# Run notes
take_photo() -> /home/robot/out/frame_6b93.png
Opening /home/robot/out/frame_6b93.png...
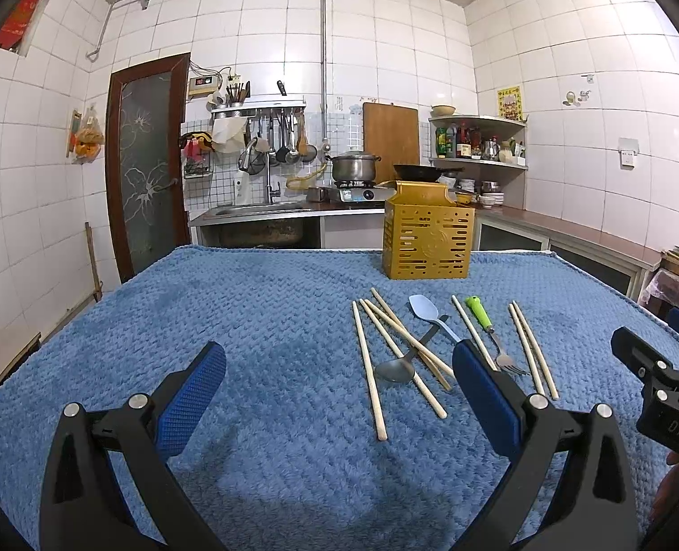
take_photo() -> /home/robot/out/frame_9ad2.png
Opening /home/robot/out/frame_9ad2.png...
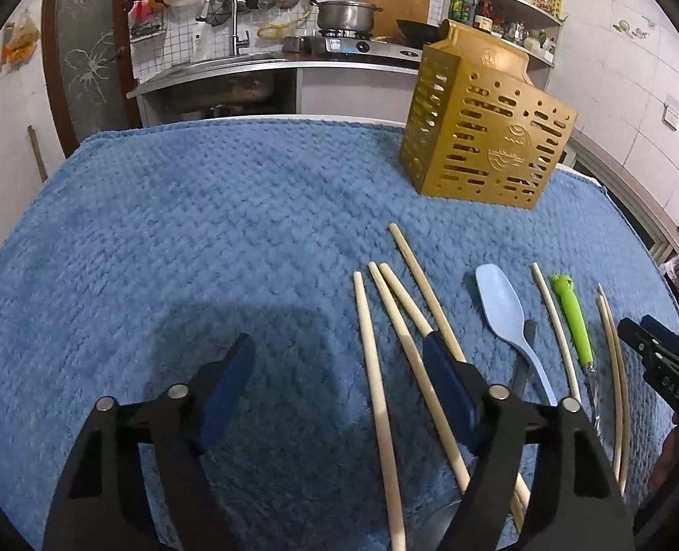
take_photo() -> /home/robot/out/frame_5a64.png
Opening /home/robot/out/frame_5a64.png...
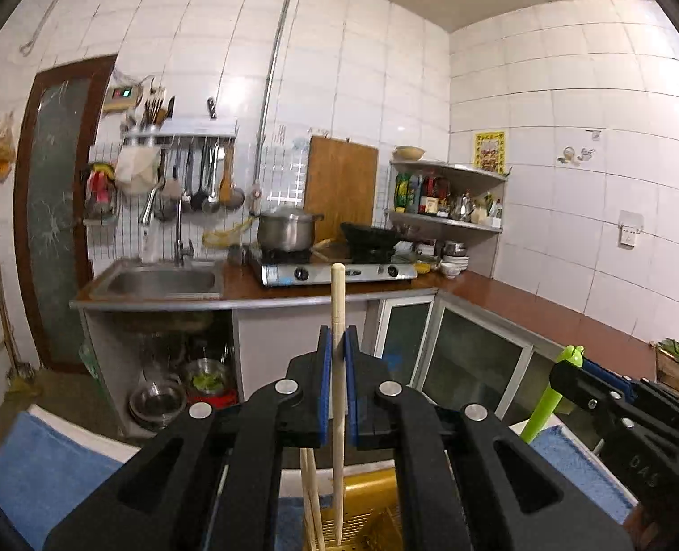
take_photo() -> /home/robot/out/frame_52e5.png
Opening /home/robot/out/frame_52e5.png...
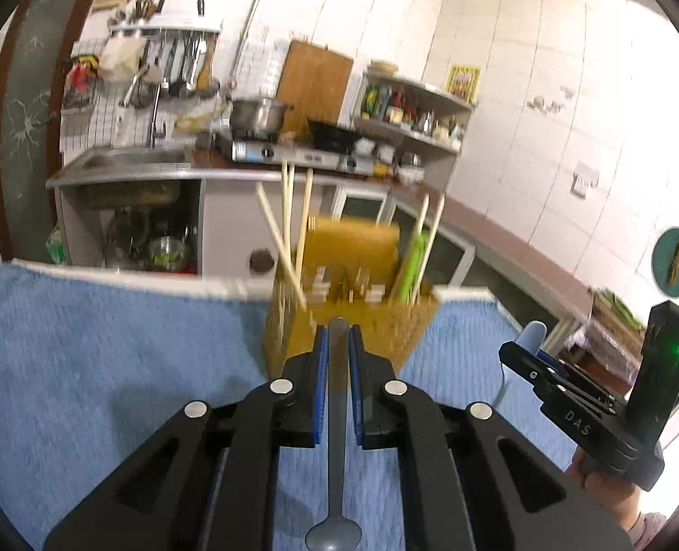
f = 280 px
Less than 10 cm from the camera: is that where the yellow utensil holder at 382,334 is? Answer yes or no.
No.
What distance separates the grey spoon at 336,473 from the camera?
10.7 cm.
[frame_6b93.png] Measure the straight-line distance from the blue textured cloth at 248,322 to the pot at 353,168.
125.6 cm.
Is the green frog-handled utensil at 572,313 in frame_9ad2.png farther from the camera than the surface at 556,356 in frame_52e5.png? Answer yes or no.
No.
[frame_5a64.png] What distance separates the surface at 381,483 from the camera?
16.8 cm.
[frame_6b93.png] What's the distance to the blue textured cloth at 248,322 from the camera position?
33.7 cm.
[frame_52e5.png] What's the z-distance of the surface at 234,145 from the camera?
90.0 cm.
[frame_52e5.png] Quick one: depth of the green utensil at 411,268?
29.2 cm.
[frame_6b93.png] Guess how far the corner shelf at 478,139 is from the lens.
171.6 cm.
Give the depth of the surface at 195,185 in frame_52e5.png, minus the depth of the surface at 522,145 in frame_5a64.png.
-36.2 cm.
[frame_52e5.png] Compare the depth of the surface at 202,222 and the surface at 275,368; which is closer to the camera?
The surface at 275,368.
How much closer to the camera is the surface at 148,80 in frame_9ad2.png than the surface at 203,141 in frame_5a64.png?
40.4 cm.
